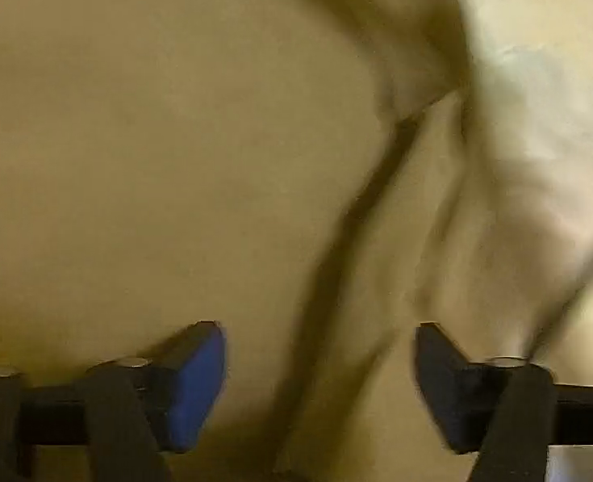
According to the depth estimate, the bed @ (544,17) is 0.455 m from the camera.
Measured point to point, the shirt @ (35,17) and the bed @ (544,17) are 0.432 m apart.
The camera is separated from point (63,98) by 0.158 m.
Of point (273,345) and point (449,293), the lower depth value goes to point (273,345).
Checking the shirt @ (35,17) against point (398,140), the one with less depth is the shirt @ (35,17).
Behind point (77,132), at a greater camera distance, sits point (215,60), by 0.039 m.
